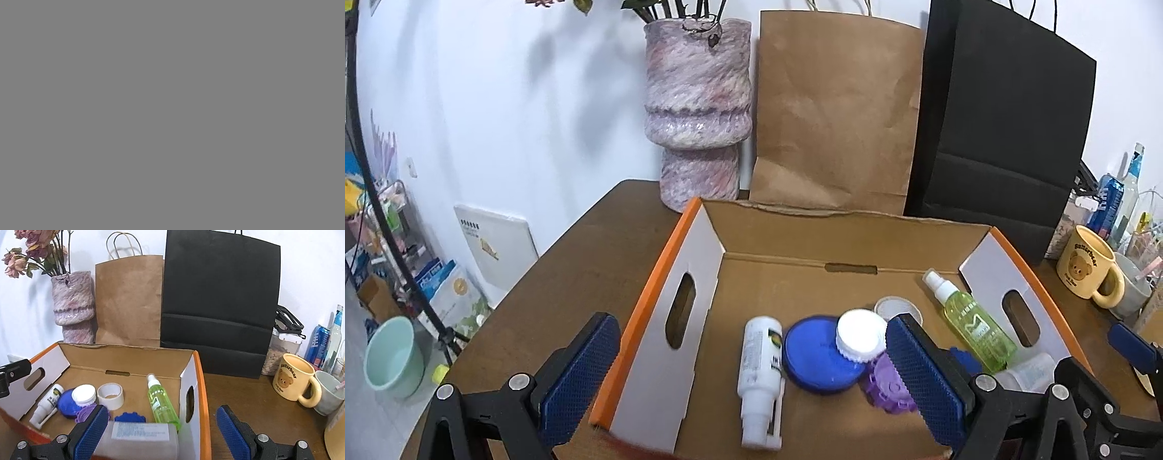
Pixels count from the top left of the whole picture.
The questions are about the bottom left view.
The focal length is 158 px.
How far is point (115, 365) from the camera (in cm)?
33.0
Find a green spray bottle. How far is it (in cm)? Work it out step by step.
Pixel: (161, 404)
Edges: (151, 409), (170, 400)
Size in the image = sqrt((170 - 151)**2 + (409 - 400)**2) = 21 px
True size ~ 3.0 cm
Depth = focal length * true size / size in the image = 158 * 3.0 / 21 = 22.6 cm
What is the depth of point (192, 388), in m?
0.228
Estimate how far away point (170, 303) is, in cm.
30.7
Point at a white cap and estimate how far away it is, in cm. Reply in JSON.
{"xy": [83, 394], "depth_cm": 22.3}
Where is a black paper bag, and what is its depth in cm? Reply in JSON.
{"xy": [218, 301], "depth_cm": 28.5}
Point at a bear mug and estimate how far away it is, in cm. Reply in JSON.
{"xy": [293, 381], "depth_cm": 24.2}
